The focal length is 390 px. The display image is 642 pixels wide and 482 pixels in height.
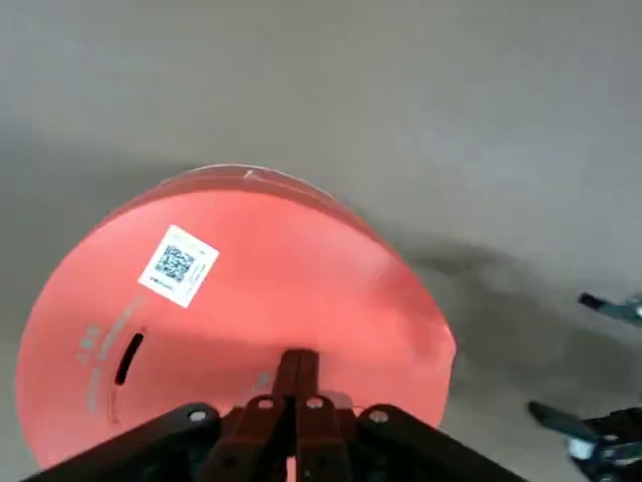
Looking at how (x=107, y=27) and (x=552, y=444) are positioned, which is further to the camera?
(x=552, y=444)

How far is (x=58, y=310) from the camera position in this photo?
0.470 ft

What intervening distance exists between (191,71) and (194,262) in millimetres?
208

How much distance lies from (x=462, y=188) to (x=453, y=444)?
283 millimetres

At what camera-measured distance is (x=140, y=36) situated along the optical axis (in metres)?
0.282

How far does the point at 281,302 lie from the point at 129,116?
22.7cm

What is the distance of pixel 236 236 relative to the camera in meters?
0.146

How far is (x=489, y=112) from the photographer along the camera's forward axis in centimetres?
33.1

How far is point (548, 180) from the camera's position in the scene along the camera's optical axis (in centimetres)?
35.1

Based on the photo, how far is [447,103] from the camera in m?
0.324

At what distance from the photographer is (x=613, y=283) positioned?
0.383m

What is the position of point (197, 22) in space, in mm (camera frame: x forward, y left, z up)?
(286, 93, 166)

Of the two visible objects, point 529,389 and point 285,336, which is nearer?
point 285,336

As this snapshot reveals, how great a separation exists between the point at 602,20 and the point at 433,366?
1.138 ft

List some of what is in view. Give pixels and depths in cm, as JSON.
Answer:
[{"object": "white sticker", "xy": [178, 263], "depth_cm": 14.5}]

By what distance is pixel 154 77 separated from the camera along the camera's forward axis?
29.0 centimetres

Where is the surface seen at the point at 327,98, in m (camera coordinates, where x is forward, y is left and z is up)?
(0.310, -0.004, 0.118)

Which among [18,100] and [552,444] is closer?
[18,100]
